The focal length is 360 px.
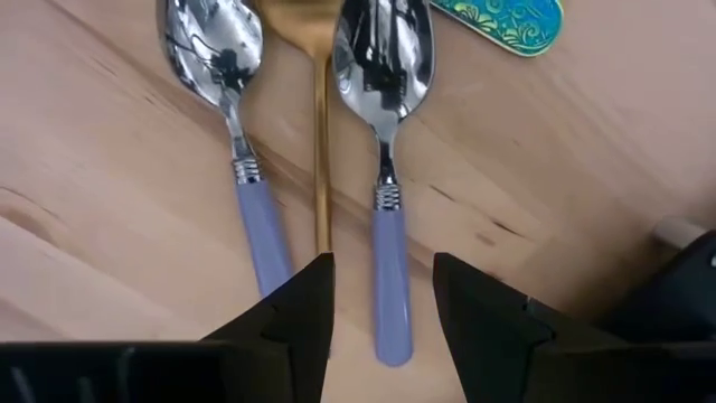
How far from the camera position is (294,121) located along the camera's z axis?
0.446ft

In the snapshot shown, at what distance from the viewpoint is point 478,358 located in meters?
0.08

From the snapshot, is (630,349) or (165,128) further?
(165,128)

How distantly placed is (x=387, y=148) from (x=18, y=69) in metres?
0.14

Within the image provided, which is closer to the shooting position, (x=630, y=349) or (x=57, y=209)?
(x=630, y=349)

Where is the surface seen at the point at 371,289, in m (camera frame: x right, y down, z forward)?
(0.007, 0.037, 0.160)

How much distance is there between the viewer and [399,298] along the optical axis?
0.15 m

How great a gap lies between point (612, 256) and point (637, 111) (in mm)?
61

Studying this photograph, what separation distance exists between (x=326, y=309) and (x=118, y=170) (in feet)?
0.36

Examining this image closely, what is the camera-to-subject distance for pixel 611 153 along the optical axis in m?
0.14

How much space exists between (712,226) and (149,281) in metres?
0.24

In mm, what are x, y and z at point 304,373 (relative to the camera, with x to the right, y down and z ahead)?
(-9, 31, 66)

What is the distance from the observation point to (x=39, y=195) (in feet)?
0.48

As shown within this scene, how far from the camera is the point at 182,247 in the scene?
15.4 centimetres

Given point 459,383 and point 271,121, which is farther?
point 459,383

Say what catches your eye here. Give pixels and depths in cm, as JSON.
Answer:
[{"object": "lilac-handled spoon", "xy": [384, 123], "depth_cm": 13.0}]

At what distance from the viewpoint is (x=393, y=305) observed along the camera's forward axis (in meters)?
0.15

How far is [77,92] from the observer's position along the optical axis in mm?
133
